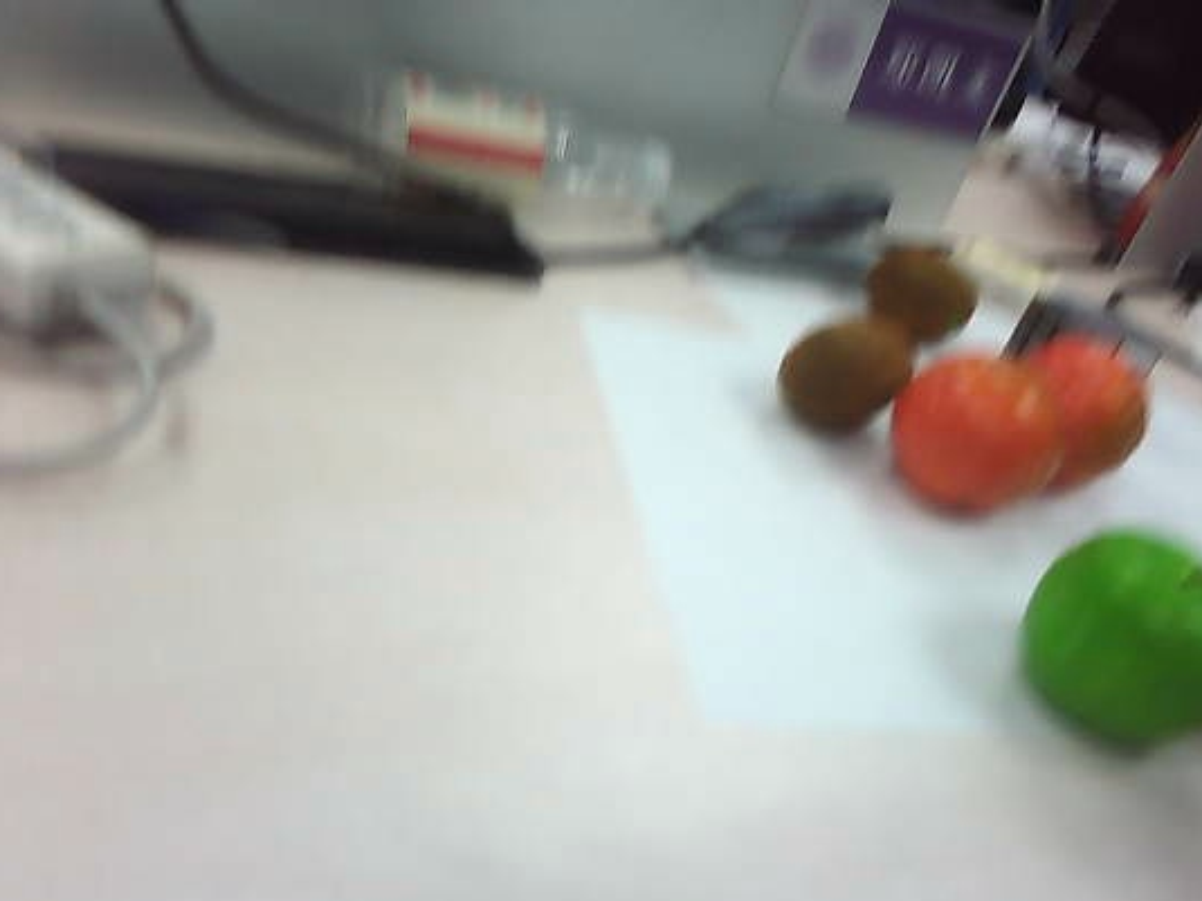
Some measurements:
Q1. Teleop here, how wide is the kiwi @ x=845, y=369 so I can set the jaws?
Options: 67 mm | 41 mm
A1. 67 mm

